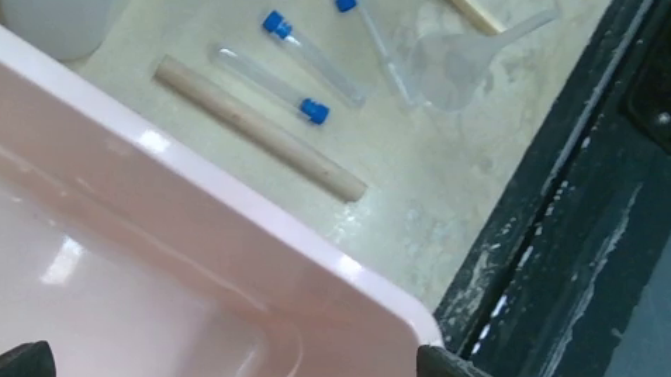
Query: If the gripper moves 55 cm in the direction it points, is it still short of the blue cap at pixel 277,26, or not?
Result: no
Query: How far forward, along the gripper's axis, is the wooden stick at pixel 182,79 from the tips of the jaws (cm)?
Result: 24.0 cm
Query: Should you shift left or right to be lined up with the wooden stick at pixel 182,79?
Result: left
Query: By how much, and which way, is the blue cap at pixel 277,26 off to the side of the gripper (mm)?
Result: 17 mm right
